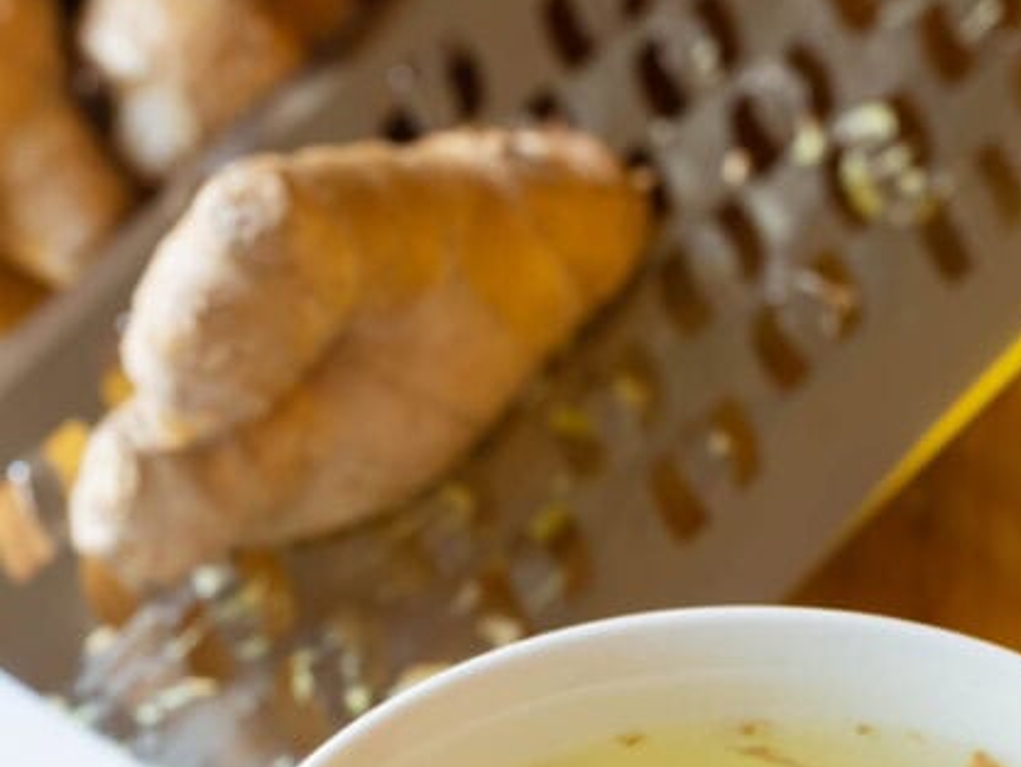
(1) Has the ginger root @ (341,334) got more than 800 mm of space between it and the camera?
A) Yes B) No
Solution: B
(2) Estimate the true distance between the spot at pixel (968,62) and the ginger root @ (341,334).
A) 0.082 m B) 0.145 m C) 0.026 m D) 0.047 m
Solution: A
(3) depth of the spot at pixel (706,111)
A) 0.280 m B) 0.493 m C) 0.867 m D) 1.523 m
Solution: B
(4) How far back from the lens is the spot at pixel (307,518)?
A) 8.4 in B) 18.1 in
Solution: B
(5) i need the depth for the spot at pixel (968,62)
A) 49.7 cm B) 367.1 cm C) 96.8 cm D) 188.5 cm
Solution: A
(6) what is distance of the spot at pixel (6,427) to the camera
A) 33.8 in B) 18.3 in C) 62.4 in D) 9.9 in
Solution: B
